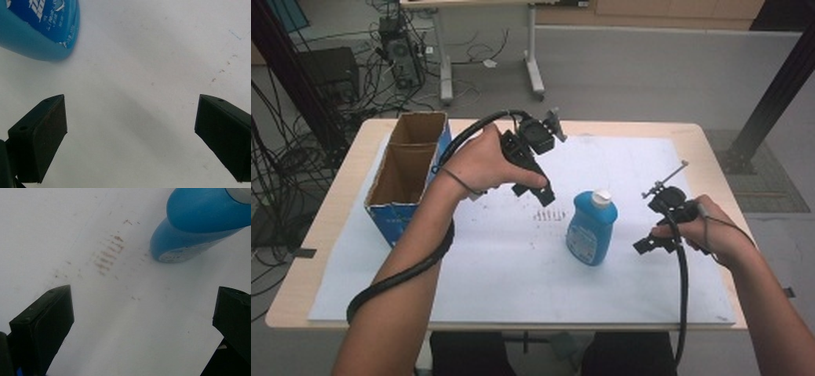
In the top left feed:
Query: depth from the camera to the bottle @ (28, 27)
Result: It's about 9.6 centimeters away.
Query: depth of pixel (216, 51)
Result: It's about 16.5 centimeters away.
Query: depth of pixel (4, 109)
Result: It's about 17.0 centimeters away.
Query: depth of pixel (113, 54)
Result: It's about 16.8 centimeters away.
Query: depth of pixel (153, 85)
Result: It's about 16.7 centimeters away.
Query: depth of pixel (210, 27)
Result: It's about 16.5 centimeters away.
